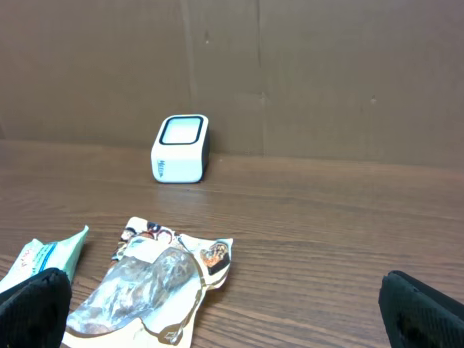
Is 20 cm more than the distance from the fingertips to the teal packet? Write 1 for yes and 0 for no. 0
